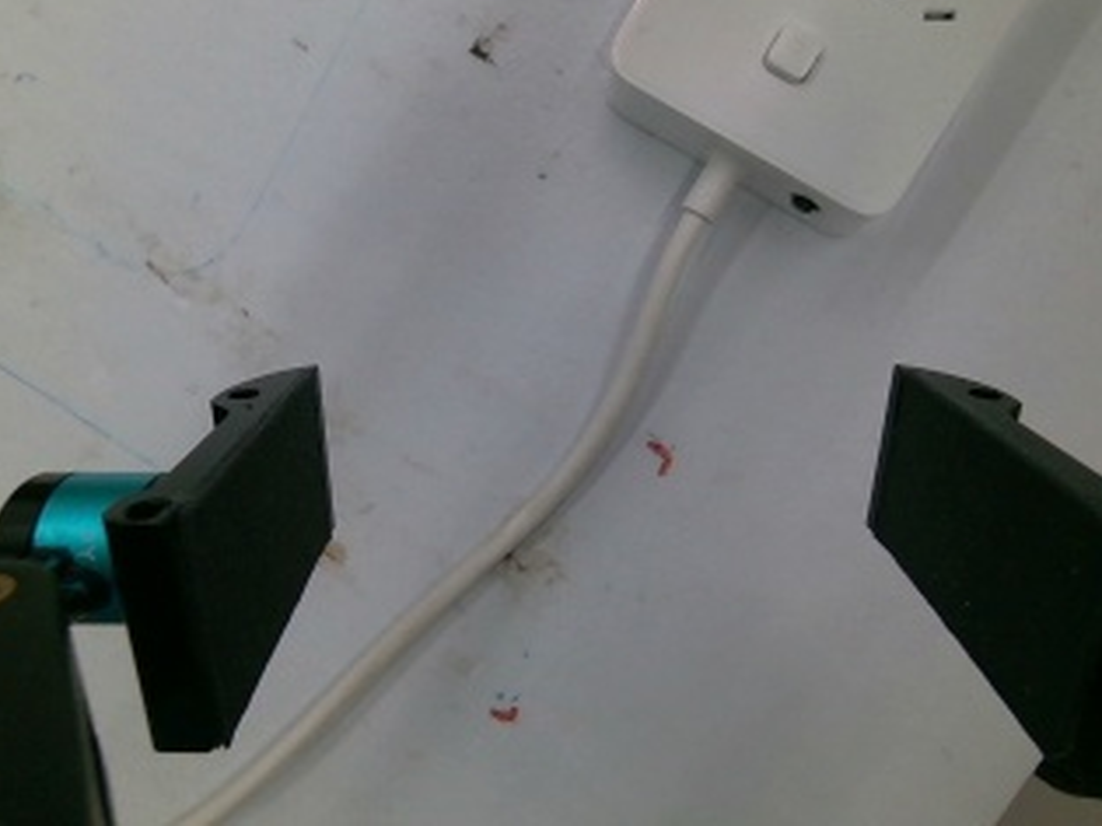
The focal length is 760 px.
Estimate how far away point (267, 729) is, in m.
0.252
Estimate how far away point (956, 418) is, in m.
0.093
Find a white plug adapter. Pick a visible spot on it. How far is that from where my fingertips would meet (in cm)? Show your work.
Where the fingertips would meet: pixel (600, 456), depth ≈ 11.4 cm
White plug adapter: pixel (809, 78), depth ≈ 19.7 cm
Ahead = object depth - fingertip depth = 19.7 - 11.4 = 8.3 cm
Right of the fingertips ≈ 6.2 cm
Down from the fingertips ≈ -9.3 cm
Total distance = √(ahead² + right² + down²) = √(8.3² + 6.2² + (-9.3)²) = 13.9 cm
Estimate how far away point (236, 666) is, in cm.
7.9
